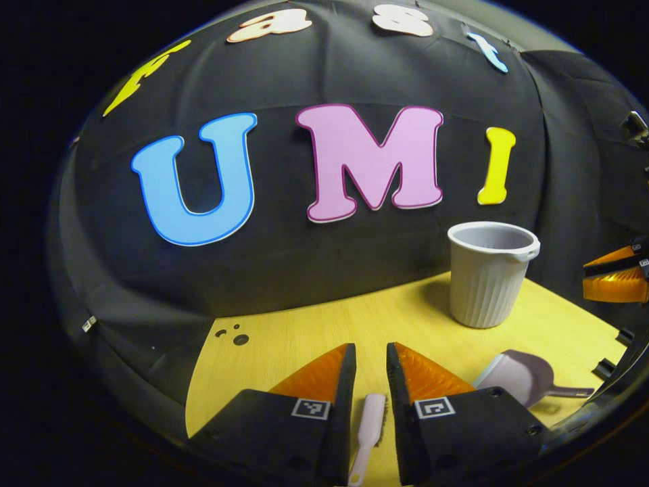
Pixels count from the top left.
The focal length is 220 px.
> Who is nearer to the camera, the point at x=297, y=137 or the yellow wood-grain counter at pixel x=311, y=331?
the point at x=297, y=137
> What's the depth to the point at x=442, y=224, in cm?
51.8 cm
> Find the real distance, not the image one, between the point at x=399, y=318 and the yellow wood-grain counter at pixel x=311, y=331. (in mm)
252 mm
